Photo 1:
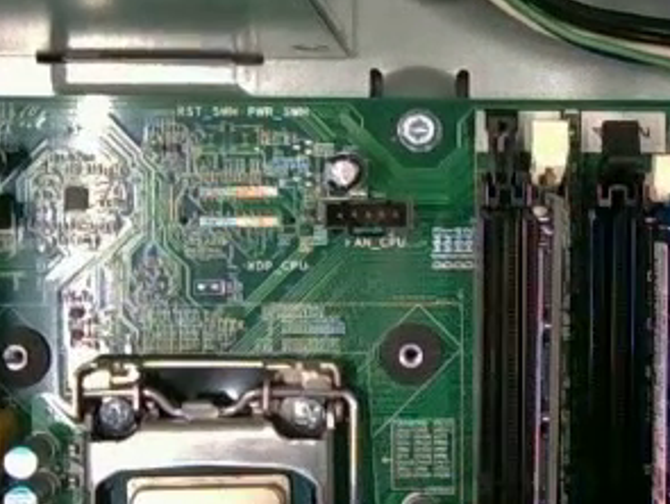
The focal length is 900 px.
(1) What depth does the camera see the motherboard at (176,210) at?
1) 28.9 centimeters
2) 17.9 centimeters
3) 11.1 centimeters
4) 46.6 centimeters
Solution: 2) 17.9 centimeters
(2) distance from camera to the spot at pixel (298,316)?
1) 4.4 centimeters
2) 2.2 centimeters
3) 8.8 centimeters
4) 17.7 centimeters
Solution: 4) 17.7 centimeters
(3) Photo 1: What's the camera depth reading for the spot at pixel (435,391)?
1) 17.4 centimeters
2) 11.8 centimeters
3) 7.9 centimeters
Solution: 1) 17.4 centimeters
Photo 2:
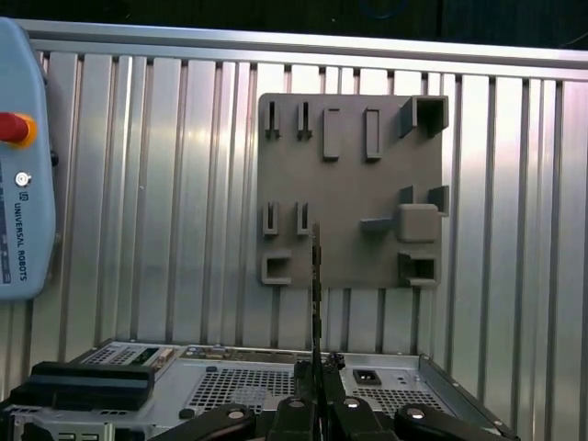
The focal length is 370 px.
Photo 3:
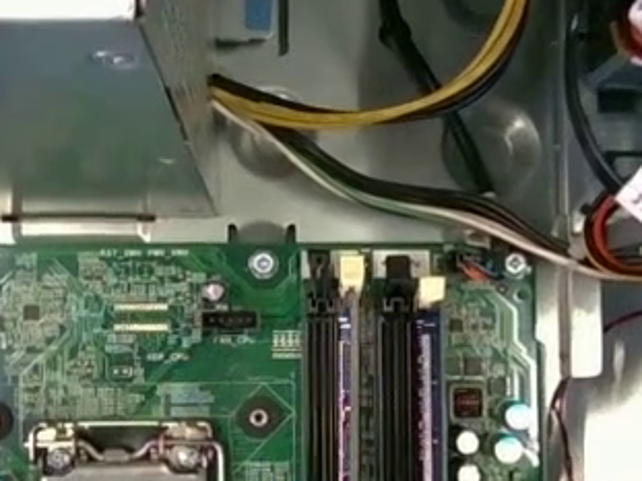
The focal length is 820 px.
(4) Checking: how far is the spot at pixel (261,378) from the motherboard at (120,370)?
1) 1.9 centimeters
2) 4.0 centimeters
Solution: 2) 4.0 centimeters
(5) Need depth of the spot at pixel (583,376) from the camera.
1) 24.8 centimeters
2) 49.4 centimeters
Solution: 1) 24.8 centimeters
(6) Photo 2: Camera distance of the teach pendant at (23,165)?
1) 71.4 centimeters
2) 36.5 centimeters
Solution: 2) 36.5 centimeters
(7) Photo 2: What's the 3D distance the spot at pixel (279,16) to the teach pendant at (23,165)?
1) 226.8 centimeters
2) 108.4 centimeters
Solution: 2) 108.4 centimeters
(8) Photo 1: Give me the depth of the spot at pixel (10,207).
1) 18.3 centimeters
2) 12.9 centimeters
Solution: 1) 18.3 centimeters
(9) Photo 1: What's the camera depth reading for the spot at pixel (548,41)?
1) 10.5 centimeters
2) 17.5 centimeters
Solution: 2) 17.5 centimeters
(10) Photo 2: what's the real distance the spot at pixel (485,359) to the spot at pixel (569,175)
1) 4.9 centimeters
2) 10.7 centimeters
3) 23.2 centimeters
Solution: 3) 23.2 centimeters
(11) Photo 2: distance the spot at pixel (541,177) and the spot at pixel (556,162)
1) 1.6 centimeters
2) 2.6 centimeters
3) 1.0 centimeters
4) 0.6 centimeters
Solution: 2) 2.6 centimeters
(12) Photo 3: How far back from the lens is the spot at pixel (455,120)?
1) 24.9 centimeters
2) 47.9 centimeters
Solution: 1) 24.9 centimeters
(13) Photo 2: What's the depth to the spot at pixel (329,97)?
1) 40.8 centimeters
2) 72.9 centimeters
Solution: 1) 40.8 centimeters
